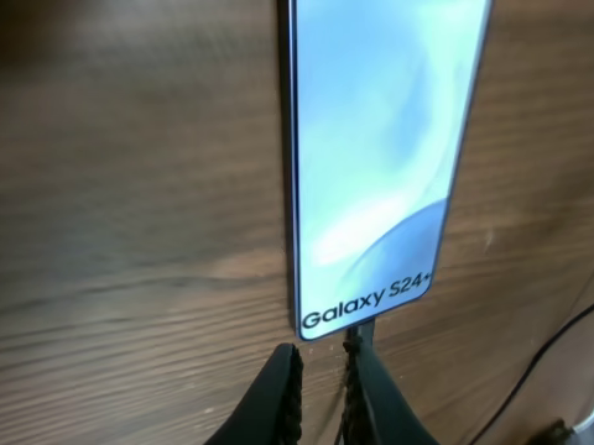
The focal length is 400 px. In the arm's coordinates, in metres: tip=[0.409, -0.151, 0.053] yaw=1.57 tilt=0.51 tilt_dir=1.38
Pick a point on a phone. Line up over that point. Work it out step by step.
Phone: pixel (380, 56)
Where the gripper would land: (227, 236)
Error right in the image ≈ 0.053 m
Error up in the image ≈ 0.058 m
Image right, in the arm's axes = (cos(yaw), sin(yaw)) = (cos(1.57), sin(1.57)) = (0.001, 1.000)
Image up, in the arm's axes = (-sin(yaw), cos(yaw)) = (-1.000, 0.001)
Move = error right * image right + error up * image up = 0.053 * (0.001, 1.000) + 0.058 * (-1.000, 0.001) = (-0.058, 0.053) m
Target = tip + move = (0.409, -0.151) + (-0.058, 0.053) = (0.351, -0.098) m
Distance to move = sqrt((-0.058)^2 + 0.053^2) = 0.079 m
Lined up to begin with (within 0.02 m)? 0.079 >= 0.02, so no
